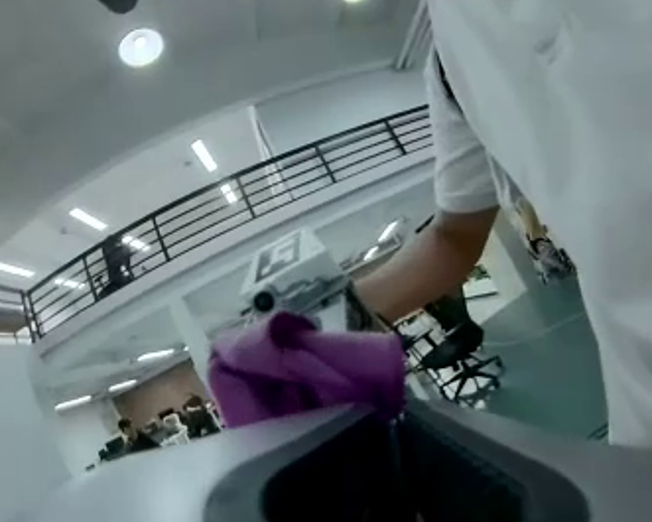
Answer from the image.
The z-distance from the camera to the surface at (355, 205) is 4.23 m.
Between the surface at (207, 164) and the surface at (312, 12), the one that lies farther from the camera is the surface at (207, 164).
The additional distance from the camera to the surface at (156, 174), beyond the surface at (184, 56), is 1.85 m.
The surface at (308, 225) has a depth from the camera of 4.12 m.
